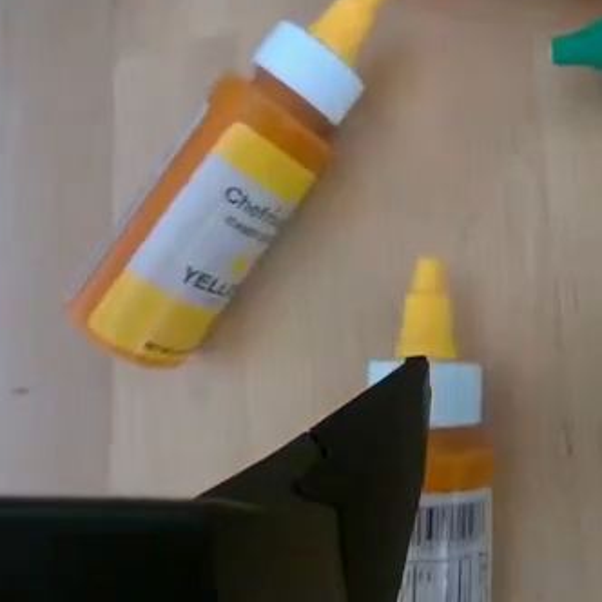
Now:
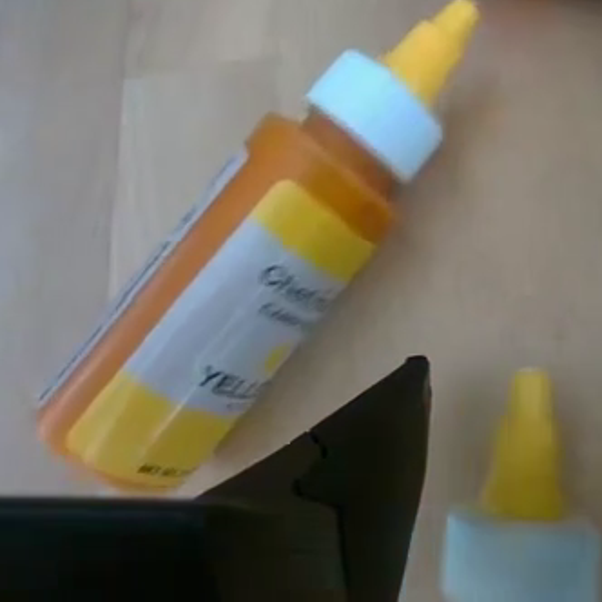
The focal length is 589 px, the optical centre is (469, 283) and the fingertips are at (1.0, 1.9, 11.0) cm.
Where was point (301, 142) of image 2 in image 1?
[251, 94]
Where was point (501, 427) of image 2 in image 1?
[408, 299]
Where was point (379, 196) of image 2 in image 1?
[315, 135]
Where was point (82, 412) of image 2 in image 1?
[99, 302]
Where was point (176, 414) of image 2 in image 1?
[169, 305]
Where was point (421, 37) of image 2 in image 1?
[341, 6]
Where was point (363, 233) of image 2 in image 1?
[304, 163]
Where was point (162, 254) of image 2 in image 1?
[151, 183]
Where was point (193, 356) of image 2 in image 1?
[177, 257]
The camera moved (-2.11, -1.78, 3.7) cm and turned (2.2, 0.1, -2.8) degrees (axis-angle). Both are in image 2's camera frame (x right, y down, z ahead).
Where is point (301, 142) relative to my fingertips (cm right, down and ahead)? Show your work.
Same point in image 1: (251, 94)
Lens distortion: small
With the camera's turn undone = (251, 94) rotated by (-2.2, -0.1, 2.8) degrees = (261, 108)
Disparity in x = 261 − 301 = -40 px
Pixels from centre = 261 − 469 = -208 px
Depth = (focal length × move right − pixels from centre × move ahead) ÷ disparity = (589 × (-2.11) − (-208) × 3.7) ÷ (-40) = (-1242.79 − (-769.6)) ÷ (-40) = -473.19 ÷ (-40) = 11.8 cm
Right of the camera = (x − centre x) × depth ÷ focal length = (301 − 469) × 11.8 ÷ 589 = -3.4 cm
Down from the camera = (y − centre y) × depth ÷ focal length = (142 − 283) × 11.8 ÷ 589 = -2.8 cm
From the fingertips = (right, down, depth) − fingertips = (-3.4, -2.8, 11.8) − (1.0, 1.9, 11.0) = (-4.4, -4.7, 0.8) cm
Would closing now pinch that exact spot? no
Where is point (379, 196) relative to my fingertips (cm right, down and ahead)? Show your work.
Same point in image 1: (315, 135)
Lens distortion: small
With the camera's turn undone = (315, 135) rotated by (-2.2, -0.1, 2.8) degrees = (322, 151)
Disparity in x = 322 − 379 = -57 px
Pixels from centre = 322 − 469 = -147 px
Depth = (focal length × move right − pixels from centre × move ahead) ÷ disparity = (589 × (-2.11) − (-147) × 3.7) ÷ (-57) = (-1242.79 − (-543.9)) ÷ (-57) = -698.89 ÷ (-57) = 12.3 cm
Right of the camera = (x − centre x) × depth ÷ focal length = (379 − 469) × 12.3 ÷ 589 = -1.9 cm
Down from the camera = (y − centre y) × depth ÷ focal length = (196 − 283) × 12.3 ÷ 589 = -1.8 cm
From the fingertips = (right, down, depth) − fingertips = (-1.9, -1.8, 12.3) − (1.0, 1.9, 11.0) = (-2.9, -3.7, 1.3) cm
Would closing now pinch that exact spot? no
